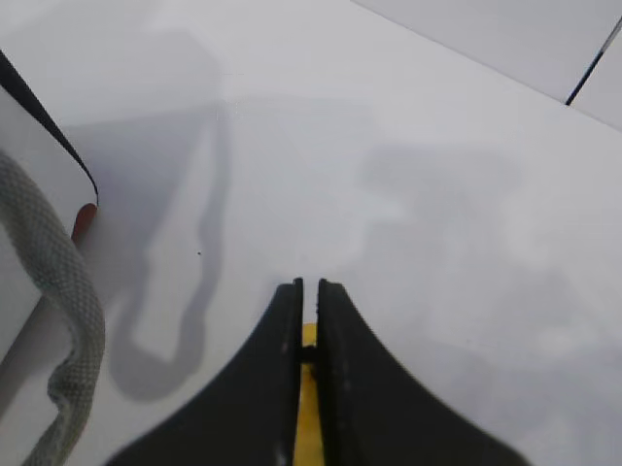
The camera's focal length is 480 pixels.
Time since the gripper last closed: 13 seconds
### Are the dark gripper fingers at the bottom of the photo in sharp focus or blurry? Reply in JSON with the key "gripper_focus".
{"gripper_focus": "blurry"}

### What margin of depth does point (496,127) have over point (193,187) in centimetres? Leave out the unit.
4.6

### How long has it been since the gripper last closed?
It has been 13 seconds since the gripper last closed.

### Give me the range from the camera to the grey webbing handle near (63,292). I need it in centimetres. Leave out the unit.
15.1

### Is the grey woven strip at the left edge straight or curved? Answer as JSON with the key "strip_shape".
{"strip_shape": "curved"}

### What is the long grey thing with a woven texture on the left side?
A fabric strap

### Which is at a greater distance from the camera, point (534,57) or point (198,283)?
point (534,57)

